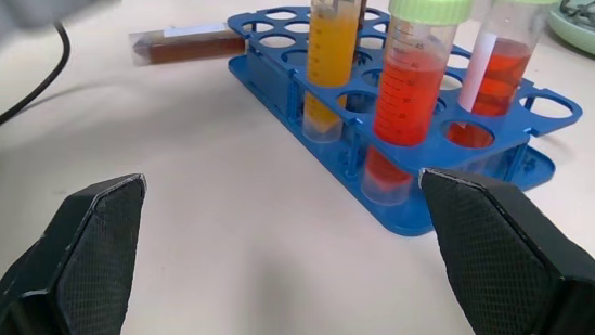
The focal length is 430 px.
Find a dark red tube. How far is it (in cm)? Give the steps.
Position in the image: (192, 42)
Endpoints: (186, 26), (189, 61)
Size in pixels = √((189 − 186)² + (61 − 26)²) = 35 px
True size ≈ 3.1 cm
Distance from the camera = focal length × true size ÷ size in pixels = 430 × 3.1 ÷ 35 = 38.1 cm
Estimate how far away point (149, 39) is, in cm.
38.4
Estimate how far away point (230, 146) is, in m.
0.286
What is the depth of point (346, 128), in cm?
28.6
